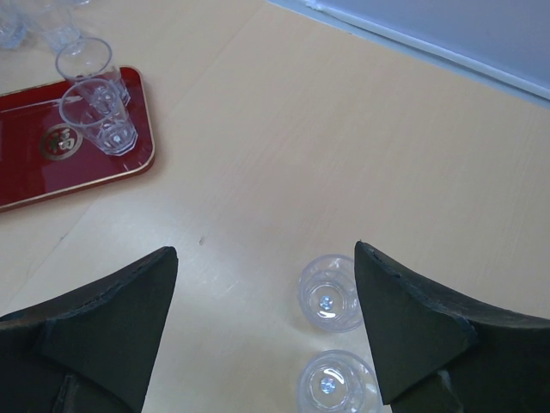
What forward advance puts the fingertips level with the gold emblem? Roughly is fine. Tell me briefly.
The gold emblem is 257 millimetres ahead.
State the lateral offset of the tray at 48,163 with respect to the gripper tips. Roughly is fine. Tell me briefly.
It's 273 millimetres to the left.
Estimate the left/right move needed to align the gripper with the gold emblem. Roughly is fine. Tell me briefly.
Just about 263 millimetres to the left.
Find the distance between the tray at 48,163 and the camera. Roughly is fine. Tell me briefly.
411 millimetres, roughly.
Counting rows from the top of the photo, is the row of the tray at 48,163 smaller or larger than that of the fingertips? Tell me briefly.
The row number is smaller for the tray at 48,163.
